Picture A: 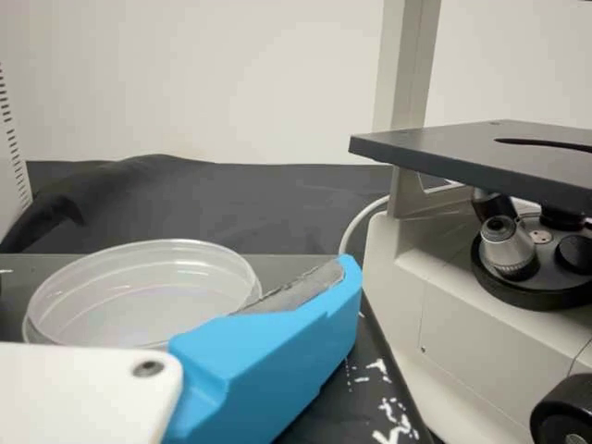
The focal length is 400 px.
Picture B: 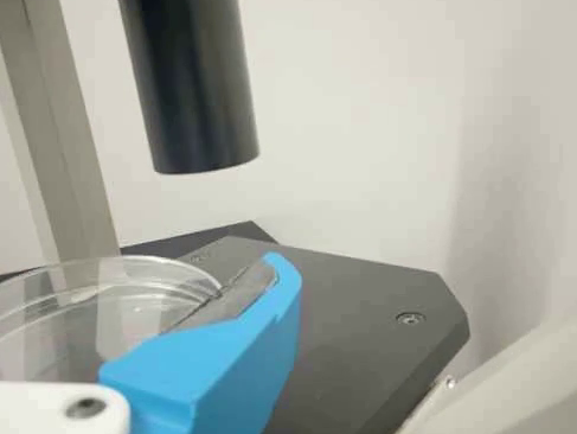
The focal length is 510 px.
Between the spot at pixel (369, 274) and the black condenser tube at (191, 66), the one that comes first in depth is the black condenser tube at (191, 66).
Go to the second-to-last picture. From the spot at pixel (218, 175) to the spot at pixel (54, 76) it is 55 cm.
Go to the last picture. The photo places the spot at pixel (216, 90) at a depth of 20 cm.
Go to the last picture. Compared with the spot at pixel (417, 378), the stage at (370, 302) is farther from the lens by 5 cm.
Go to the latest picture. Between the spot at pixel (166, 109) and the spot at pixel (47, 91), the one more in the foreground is the spot at pixel (166, 109).
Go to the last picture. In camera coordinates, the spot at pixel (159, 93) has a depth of 20 cm.
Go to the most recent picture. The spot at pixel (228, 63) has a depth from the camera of 20 cm.
